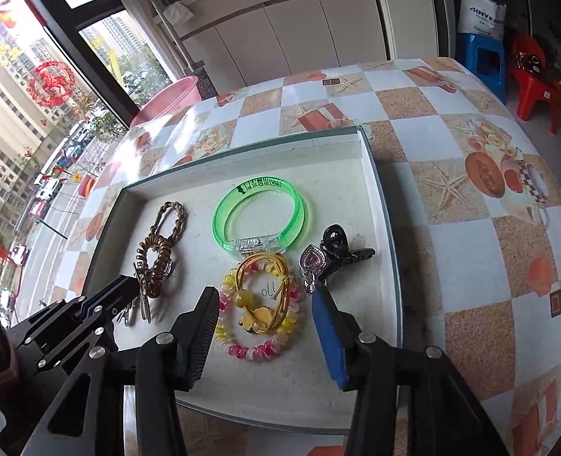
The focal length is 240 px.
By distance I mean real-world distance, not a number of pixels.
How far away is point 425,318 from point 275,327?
0.099m

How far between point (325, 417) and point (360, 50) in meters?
1.469

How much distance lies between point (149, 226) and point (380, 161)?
25.5 centimetres

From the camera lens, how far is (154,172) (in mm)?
315

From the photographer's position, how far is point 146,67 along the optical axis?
1031 millimetres

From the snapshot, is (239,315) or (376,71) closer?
(239,315)

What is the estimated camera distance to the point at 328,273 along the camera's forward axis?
0.476 feet

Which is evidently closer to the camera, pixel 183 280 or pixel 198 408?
pixel 198 408

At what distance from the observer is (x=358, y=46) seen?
97.0cm

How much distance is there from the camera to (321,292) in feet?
0.371

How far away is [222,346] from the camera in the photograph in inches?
5.94

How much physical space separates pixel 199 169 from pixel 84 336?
7.41 inches

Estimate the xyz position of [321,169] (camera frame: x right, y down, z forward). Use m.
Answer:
(0.037, -0.052, 0.208)

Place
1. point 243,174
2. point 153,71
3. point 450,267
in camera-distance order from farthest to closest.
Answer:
point 153,71
point 243,174
point 450,267

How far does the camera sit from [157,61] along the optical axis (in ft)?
3.557

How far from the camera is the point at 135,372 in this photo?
60 mm

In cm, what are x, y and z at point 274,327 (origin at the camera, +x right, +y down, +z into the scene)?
(-0.3, 6.3, 14.3)

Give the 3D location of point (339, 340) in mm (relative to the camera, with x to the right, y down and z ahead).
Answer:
(22, 41, 78)

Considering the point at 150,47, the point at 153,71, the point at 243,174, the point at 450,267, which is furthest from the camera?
the point at 153,71

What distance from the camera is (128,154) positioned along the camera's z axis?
38.0 centimetres

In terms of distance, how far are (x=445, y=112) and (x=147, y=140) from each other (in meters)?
0.479

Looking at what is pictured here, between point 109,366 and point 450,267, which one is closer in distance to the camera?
point 109,366

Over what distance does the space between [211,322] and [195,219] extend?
14.7cm
